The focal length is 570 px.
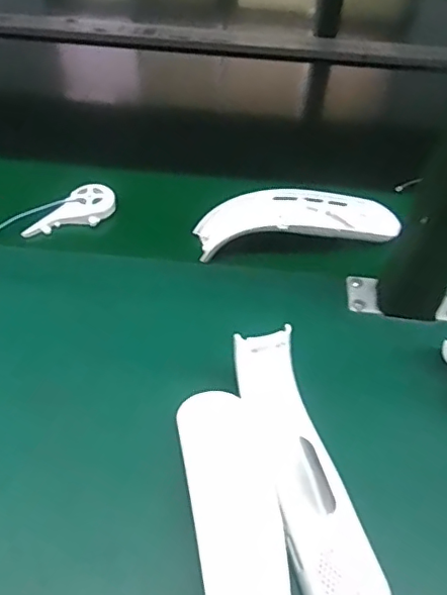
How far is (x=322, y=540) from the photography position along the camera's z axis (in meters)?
0.360

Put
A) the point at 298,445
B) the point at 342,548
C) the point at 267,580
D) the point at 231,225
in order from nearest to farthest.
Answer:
the point at 267,580
the point at 342,548
the point at 298,445
the point at 231,225

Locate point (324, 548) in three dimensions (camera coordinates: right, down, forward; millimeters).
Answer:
(62, 156, 358)

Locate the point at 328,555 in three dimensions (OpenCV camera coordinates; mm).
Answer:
(65, 159, 356)

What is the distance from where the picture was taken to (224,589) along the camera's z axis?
32.0cm

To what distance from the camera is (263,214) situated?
539 millimetres

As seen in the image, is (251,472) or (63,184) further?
(63,184)

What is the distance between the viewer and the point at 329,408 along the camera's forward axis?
0.500 m

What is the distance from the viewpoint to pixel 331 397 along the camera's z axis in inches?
19.70

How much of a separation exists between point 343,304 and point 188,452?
206 mm

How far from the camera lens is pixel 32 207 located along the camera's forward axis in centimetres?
57.0

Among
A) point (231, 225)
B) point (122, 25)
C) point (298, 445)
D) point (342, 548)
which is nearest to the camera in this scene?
point (342, 548)

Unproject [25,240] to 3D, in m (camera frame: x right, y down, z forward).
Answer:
(-0.194, -0.056, 0.553)

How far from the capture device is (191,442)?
0.393 meters

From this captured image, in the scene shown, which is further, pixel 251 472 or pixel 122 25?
pixel 122 25

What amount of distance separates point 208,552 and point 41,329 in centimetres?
24.0

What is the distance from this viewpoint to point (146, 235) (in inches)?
22.12

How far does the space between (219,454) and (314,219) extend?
0.260 meters

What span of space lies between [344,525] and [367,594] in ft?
0.131

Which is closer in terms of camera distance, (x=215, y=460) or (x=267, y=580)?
(x=267, y=580)

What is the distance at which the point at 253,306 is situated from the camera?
1.684 feet

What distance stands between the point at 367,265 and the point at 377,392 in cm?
12.3

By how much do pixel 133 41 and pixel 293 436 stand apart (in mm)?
641
